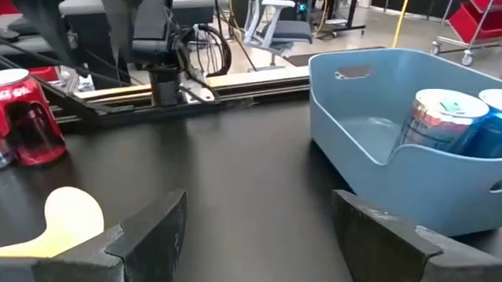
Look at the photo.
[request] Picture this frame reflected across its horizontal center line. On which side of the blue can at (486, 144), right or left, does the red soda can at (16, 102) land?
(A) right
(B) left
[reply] B
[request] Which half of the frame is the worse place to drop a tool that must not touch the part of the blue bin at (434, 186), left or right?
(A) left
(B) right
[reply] B
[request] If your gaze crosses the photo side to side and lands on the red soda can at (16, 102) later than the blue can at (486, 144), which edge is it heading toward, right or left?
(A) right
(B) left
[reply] B
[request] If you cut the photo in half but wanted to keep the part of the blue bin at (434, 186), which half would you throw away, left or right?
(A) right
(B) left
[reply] B
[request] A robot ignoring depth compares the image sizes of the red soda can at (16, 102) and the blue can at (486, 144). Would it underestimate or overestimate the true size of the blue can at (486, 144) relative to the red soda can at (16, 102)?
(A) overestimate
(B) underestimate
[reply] A
